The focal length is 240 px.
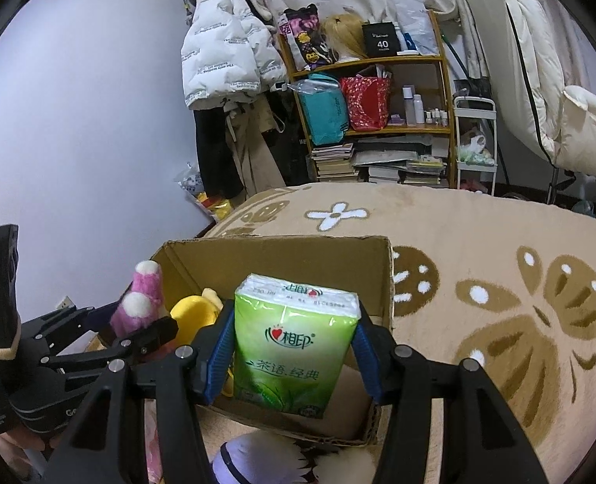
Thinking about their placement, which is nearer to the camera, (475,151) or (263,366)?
(263,366)

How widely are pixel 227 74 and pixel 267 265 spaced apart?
0.793 metres

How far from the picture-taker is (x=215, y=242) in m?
0.231

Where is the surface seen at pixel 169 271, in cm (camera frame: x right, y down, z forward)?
(-15.4, 3.6, 25.9)

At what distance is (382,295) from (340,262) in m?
0.053

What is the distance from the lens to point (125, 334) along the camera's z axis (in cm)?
12.6

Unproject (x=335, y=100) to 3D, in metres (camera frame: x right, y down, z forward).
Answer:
(0.161, -0.597, 0.885)

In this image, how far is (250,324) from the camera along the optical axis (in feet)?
0.315

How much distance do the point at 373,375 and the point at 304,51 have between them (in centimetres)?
113.3

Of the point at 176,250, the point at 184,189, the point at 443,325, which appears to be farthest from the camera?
the point at 184,189

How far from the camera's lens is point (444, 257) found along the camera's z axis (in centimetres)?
27.9

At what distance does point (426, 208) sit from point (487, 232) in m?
0.122

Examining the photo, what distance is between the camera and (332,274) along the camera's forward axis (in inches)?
8.36

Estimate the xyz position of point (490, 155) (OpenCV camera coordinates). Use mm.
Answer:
(822, -369, 727)

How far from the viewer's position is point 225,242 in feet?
0.741

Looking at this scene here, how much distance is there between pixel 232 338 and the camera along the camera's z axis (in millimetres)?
98

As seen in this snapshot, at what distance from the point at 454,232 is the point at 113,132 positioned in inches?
50.16

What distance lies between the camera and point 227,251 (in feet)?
0.770

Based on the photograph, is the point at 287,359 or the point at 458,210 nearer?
the point at 287,359

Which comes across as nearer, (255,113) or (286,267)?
(286,267)

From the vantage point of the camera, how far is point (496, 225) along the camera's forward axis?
30.0cm

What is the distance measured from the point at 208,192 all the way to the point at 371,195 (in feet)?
2.885

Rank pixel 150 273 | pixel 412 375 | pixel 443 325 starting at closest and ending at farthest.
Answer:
pixel 412 375 < pixel 150 273 < pixel 443 325
